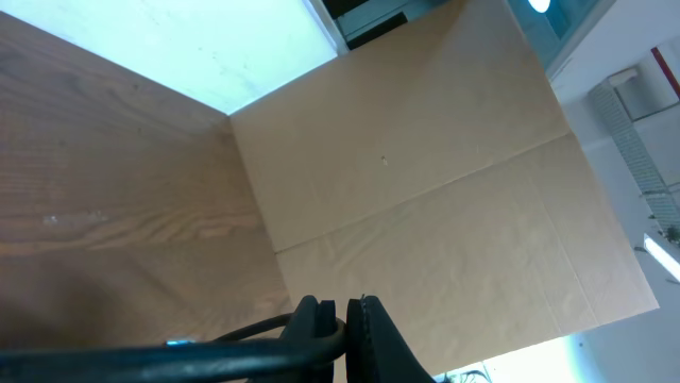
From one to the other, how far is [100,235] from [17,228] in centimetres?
9.7

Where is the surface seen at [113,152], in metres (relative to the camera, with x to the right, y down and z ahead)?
(-0.372, -0.064, 0.554)

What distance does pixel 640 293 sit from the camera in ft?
2.326

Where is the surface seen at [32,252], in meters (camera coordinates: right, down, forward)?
(-0.355, 0.069, 0.391)

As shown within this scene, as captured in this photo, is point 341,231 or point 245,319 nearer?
point 245,319

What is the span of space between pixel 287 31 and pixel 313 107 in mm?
204

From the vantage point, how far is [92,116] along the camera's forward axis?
1.786 feet

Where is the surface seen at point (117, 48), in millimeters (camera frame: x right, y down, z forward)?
(-409, -260, 620)

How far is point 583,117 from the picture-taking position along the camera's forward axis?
9.420ft

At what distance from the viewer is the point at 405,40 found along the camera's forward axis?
0.833 meters

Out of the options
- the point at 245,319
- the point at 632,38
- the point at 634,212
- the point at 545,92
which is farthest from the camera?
the point at 634,212

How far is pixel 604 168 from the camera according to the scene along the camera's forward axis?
280.7 cm

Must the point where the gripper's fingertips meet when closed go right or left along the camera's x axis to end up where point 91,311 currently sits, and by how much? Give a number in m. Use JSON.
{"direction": "left", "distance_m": 0.311}

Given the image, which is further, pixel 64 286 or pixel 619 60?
pixel 619 60

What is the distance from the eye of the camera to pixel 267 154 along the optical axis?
93.8cm

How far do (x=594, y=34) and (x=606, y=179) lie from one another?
1776 mm

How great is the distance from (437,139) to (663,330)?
3036 millimetres

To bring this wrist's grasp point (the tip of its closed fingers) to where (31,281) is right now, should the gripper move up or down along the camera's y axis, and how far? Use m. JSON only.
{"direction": "down", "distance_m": 0.065}

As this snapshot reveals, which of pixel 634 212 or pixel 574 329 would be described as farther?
pixel 634 212

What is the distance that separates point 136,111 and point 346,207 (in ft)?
1.633

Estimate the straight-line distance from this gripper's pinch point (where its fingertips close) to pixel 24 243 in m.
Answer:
0.464

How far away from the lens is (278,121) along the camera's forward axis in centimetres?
92.8

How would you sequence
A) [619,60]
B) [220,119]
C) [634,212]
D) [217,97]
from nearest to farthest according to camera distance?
[217,97]
[220,119]
[619,60]
[634,212]

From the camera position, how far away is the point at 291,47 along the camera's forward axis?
2.648 feet

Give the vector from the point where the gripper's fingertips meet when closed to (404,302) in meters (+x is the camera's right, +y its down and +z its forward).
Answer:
(0.149, 0.232, 0.735)

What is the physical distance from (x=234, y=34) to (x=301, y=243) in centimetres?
51.0

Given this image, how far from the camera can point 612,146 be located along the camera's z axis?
2.801 metres
